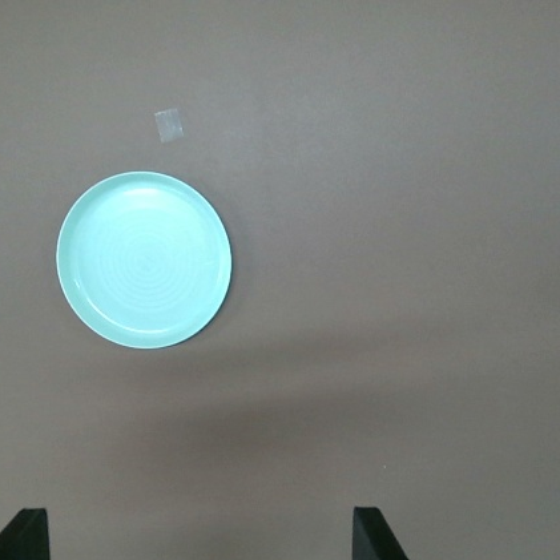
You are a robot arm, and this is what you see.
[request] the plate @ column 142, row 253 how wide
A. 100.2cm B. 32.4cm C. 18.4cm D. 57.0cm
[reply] C
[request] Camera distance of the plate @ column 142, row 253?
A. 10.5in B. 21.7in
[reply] B
